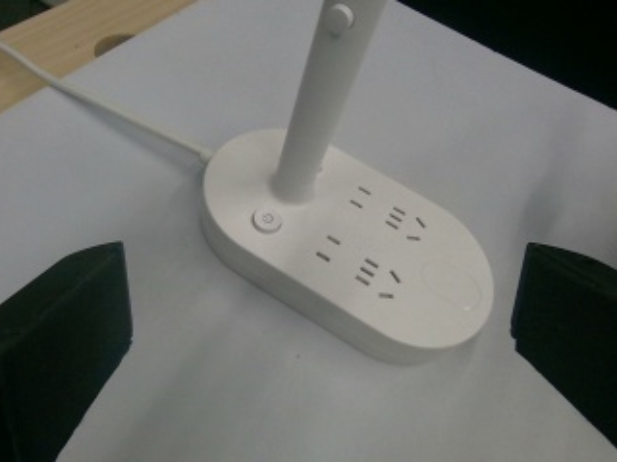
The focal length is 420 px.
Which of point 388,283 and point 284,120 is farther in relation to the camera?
point 284,120

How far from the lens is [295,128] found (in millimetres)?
198

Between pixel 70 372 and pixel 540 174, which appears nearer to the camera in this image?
pixel 70 372

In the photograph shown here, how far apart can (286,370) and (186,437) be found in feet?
0.191

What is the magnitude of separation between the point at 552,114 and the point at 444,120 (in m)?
0.120

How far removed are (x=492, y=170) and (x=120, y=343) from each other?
32.6cm

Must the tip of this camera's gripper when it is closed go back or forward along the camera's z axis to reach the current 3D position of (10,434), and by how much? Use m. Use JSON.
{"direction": "back", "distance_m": 0.059}

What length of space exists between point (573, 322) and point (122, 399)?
18.9 cm

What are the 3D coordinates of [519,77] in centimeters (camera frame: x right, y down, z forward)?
(20.8, -15.2, 42.6)

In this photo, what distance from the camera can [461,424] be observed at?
0.745 ft

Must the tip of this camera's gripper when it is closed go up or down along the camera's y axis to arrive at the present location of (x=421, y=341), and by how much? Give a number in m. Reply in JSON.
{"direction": "down", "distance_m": 0.048}

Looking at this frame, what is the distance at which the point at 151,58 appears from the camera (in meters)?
0.322

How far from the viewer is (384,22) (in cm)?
42.6

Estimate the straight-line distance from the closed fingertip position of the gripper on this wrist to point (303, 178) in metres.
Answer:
0.114

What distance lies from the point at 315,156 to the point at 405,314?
93 millimetres

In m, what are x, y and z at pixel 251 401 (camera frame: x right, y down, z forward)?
(-0.029, 0.085, 0.207)

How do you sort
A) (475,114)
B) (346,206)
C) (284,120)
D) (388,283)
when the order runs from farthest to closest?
(475,114) > (284,120) > (346,206) > (388,283)

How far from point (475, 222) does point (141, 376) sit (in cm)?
24.1

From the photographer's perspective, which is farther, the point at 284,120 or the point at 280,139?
the point at 284,120

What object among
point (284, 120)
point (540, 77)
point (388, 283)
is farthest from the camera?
point (540, 77)

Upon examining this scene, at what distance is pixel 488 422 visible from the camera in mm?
231

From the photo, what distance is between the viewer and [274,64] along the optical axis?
0.352 meters

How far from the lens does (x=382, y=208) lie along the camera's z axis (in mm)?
254

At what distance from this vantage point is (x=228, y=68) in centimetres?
33.5

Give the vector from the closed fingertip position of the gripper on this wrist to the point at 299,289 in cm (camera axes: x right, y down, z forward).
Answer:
(-0.7, 2.3, 10.5)

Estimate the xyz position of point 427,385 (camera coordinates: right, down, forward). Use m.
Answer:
(0.065, 0.085, 0.233)

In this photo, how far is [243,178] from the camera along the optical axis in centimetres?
24.1
